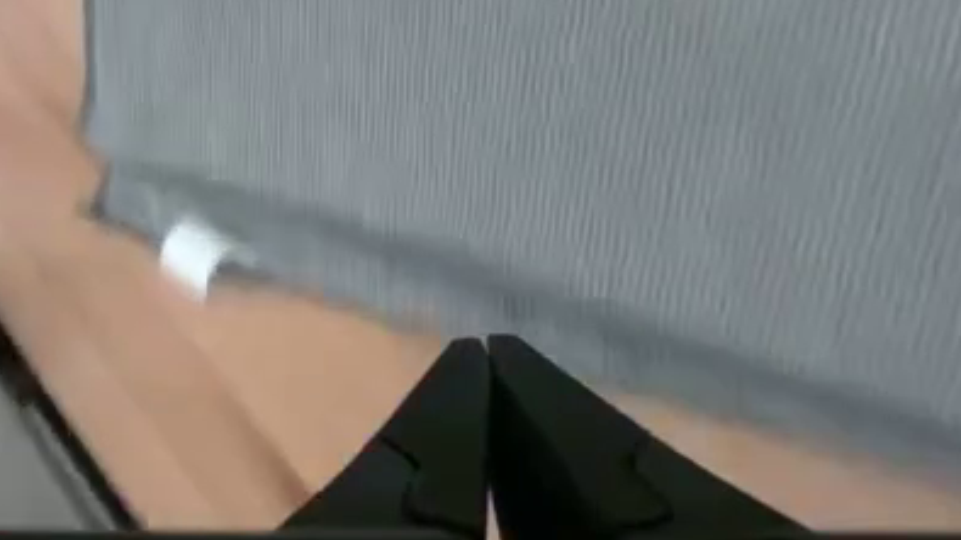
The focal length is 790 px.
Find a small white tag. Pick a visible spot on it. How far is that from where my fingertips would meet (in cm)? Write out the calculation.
Where the fingertips would meet: pixel (479, 367), depth ≈ 10.9 cm
Small white tag: pixel (193, 251), depth ≈ 23.2 cm
Ahead = object depth − fingertip depth = 23.2 − 10.9 = 12.3 cm
Right of the fingertips ≈ -7.2 cm
Down from the fingertips ≈ -1.3 cm
Distance = √(ahead² + right² + down²) = √(12.3² + (-7.2)² + (-1.3)²) = 14.3 cm
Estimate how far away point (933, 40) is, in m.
0.129
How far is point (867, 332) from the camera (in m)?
0.144
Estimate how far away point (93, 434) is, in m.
0.314
